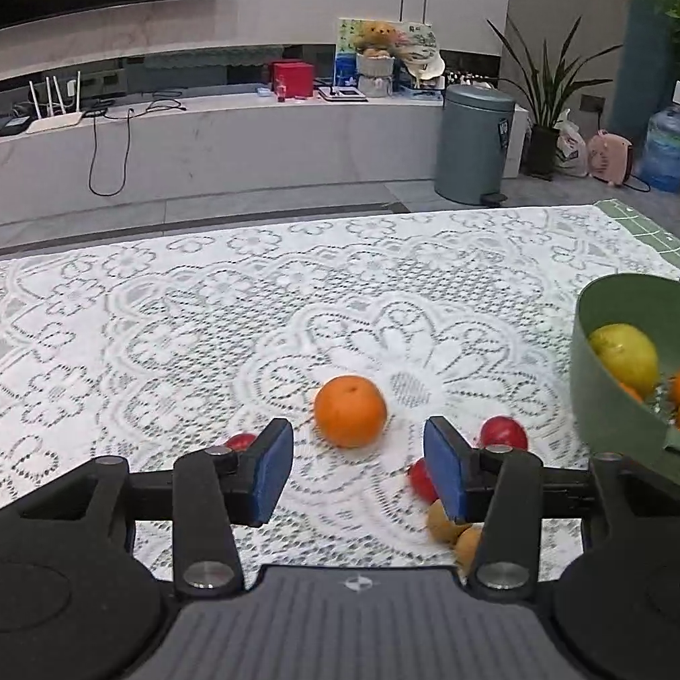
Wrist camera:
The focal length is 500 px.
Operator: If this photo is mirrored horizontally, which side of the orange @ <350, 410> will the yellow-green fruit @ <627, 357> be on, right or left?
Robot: left
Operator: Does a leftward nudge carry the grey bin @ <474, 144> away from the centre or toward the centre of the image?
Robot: toward the centre
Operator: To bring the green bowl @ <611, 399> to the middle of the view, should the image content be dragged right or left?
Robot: left
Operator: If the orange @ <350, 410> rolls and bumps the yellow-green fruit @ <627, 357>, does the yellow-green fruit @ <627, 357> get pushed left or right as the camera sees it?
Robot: right
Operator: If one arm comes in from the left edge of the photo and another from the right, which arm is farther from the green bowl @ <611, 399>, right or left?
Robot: left
